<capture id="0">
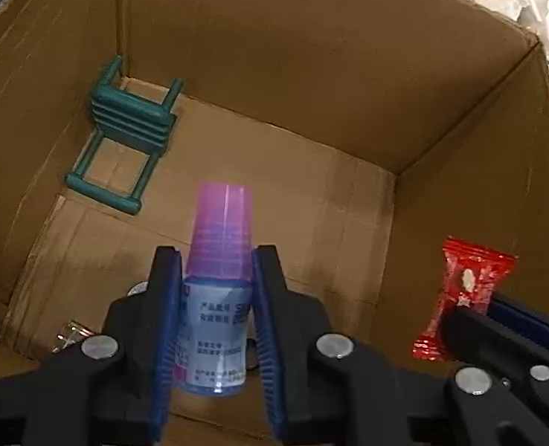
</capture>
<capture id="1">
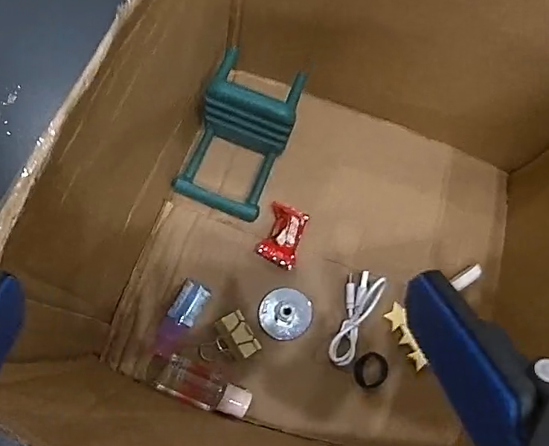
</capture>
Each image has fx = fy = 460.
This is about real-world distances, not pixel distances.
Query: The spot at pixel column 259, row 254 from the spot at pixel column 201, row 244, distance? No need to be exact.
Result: Close to 4 cm.
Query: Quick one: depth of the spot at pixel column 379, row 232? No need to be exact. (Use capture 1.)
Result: It's about 35 cm away.
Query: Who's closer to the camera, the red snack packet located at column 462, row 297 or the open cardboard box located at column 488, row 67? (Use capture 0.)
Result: That's the red snack packet.
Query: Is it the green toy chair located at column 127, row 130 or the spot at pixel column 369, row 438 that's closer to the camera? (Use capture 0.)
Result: Looks like the spot at pixel column 369, row 438.
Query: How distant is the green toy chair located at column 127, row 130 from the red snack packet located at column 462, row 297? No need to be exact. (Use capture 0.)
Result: Roughly 29 cm in a straight line.
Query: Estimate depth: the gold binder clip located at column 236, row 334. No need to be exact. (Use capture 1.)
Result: I'd estimate 31 cm.
